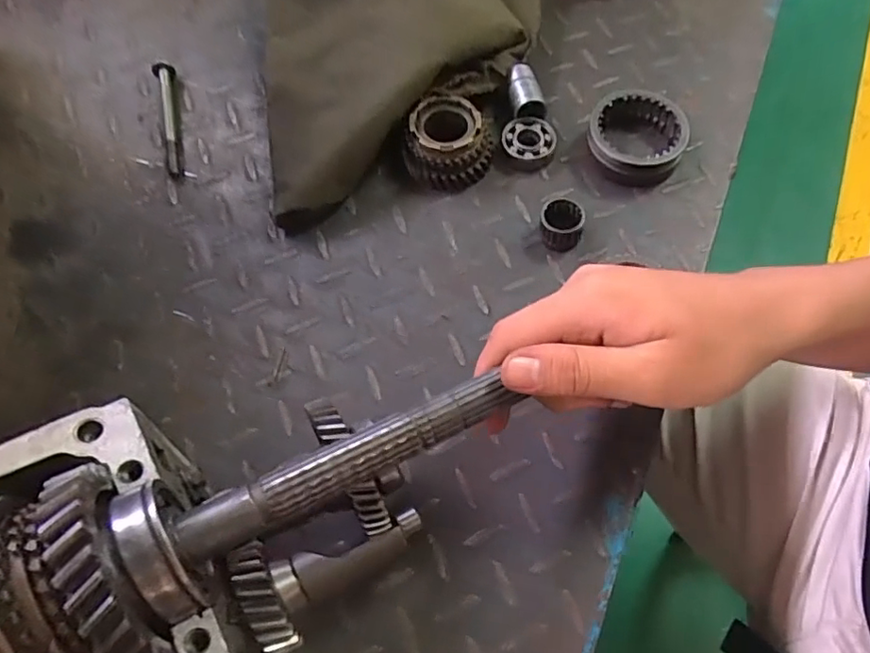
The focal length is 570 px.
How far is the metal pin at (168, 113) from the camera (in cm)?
42.1
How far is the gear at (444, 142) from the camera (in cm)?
41.0
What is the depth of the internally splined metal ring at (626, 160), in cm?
41.9
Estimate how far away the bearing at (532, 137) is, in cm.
42.1
